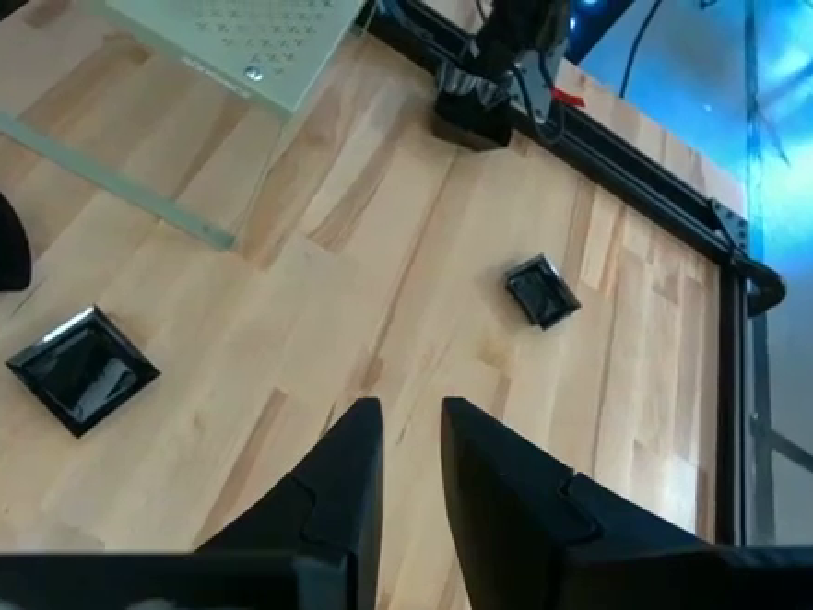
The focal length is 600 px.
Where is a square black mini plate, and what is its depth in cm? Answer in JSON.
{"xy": [82, 369], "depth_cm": 36.1}
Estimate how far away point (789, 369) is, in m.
2.16
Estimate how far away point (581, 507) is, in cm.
6.6
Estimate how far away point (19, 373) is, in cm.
34.3
